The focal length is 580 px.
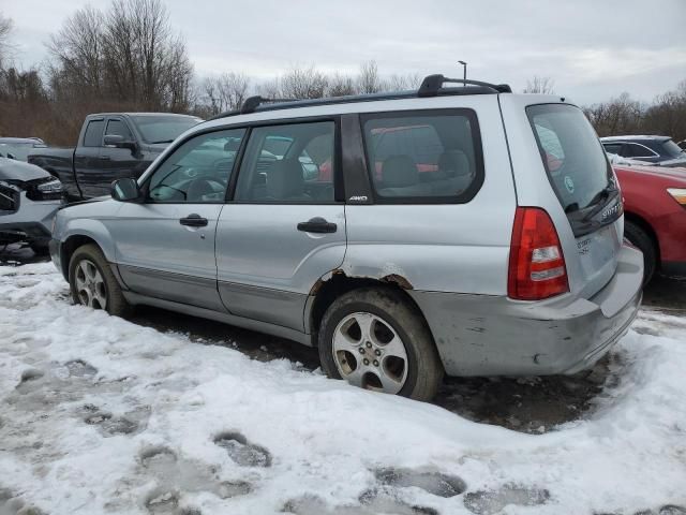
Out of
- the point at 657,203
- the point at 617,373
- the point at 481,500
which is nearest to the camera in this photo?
the point at 481,500

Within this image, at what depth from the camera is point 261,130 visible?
374 cm

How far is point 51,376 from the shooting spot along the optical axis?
3613 mm

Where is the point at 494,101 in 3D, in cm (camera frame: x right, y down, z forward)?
(76, -78, 287)

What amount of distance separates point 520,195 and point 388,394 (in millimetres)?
1256

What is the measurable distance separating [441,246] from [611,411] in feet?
4.12

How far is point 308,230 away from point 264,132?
2.79 ft

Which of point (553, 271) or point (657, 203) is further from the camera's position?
point (657, 203)

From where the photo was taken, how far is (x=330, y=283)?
10.9 ft

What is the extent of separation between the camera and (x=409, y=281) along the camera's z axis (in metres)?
2.93

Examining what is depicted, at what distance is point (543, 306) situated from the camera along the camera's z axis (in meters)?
2.64

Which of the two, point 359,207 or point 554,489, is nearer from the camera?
point 554,489

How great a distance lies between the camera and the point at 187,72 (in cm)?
3975

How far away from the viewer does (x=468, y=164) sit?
9.32ft

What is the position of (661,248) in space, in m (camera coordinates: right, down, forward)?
(2.75, -0.08, 4.97)

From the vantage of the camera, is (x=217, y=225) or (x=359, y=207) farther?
(x=217, y=225)

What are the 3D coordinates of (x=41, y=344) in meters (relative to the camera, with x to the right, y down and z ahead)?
(-2.15, 0.62, 4.10)

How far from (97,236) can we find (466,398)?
124 inches

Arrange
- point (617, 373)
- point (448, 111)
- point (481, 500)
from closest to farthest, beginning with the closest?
point (481, 500) < point (448, 111) < point (617, 373)

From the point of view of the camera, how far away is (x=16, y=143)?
17.1m

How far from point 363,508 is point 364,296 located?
3.72 feet

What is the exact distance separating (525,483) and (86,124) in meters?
9.98

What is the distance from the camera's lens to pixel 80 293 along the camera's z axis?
16.4ft
